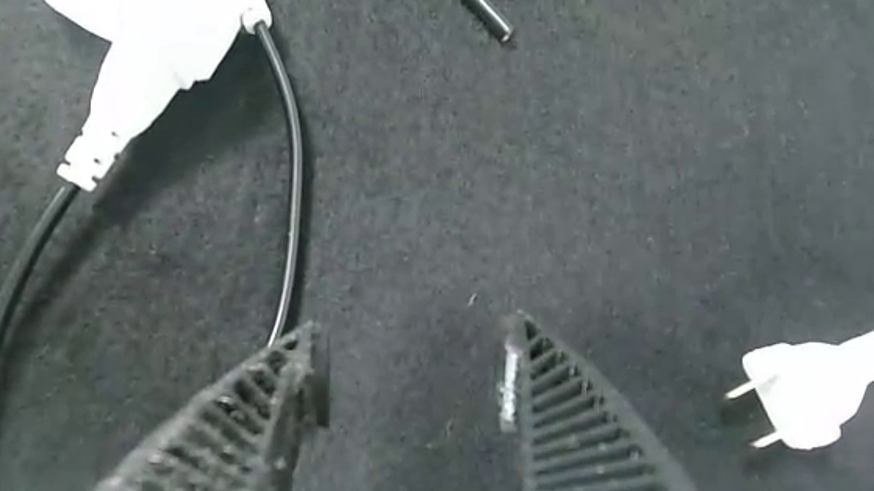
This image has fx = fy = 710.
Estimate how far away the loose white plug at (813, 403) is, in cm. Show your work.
Real span ~ 2.3 cm
Edges: (805, 342), (820, 446)
Apparent span = sqrt((820 - 805)**2 + (446 - 342)**2) = 105 px
Depth = focal length * real span / apparent span = 710 * 2.3 / 105 = 15.6 cm
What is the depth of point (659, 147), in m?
0.181
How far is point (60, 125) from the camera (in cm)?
17.1
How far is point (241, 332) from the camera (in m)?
0.162
